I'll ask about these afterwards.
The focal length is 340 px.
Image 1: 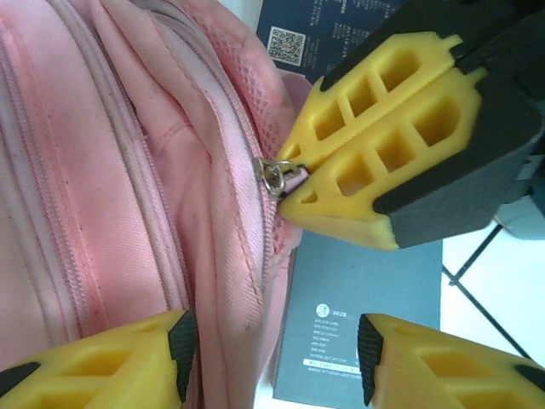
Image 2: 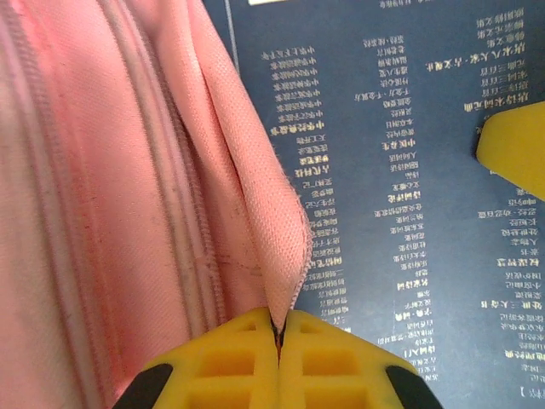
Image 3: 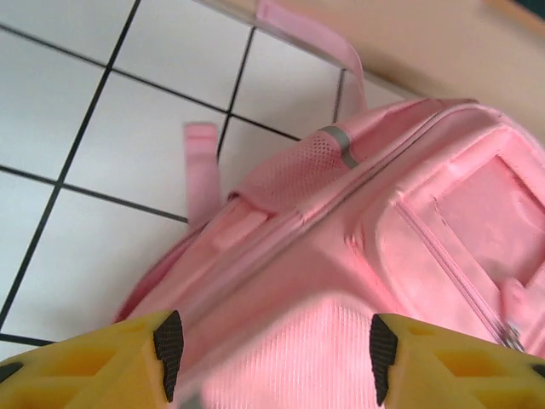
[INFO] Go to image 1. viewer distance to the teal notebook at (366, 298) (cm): 19.8
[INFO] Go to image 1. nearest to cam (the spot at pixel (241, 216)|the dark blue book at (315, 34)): spot at pixel (241, 216)
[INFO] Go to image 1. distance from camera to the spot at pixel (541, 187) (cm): 10.6
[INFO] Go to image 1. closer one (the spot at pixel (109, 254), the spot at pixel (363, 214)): spot at pixel (363, 214)
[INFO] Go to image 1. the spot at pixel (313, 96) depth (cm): 10.9
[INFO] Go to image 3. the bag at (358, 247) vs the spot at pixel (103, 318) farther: spot at pixel (103, 318)
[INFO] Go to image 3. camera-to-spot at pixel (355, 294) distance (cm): 16.0
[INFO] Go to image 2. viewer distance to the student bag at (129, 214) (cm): 9.6
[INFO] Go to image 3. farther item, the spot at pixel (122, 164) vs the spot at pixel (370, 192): spot at pixel (122, 164)
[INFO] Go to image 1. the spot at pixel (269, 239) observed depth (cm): 10.4
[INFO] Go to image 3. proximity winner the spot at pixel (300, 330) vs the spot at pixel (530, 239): spot at pixel (300, 330)
